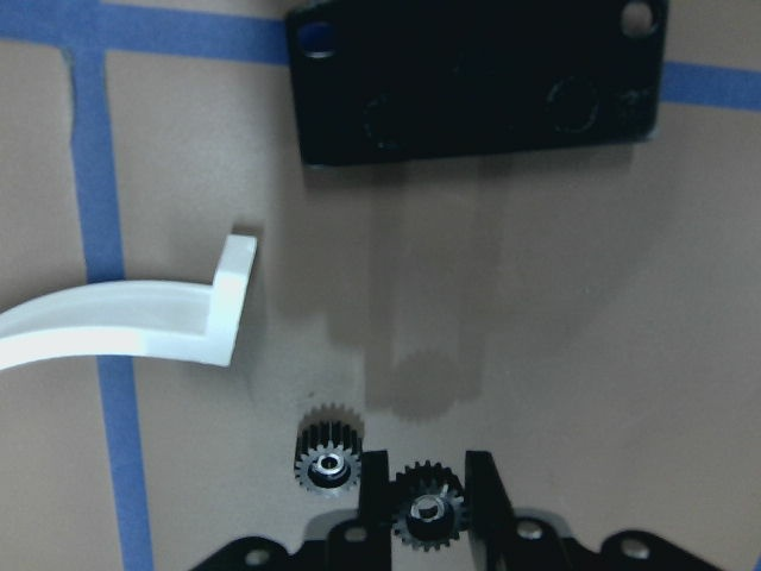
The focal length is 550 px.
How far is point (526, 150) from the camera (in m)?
0.14
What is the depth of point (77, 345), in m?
0.13
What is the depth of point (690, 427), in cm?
19.1
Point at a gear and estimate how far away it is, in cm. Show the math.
Position in the image: (328, 446)
Endpoints: (325, 495), (329, 422)
Apparent size = √((329 − 325)² + (495 − 422)²) = 73 px
Real size ≈ 2.3 cm
Distance from the camera = focal length × real size ÷ apparent size = 550 × 2.3 ÷ 73 = 17.3 cm
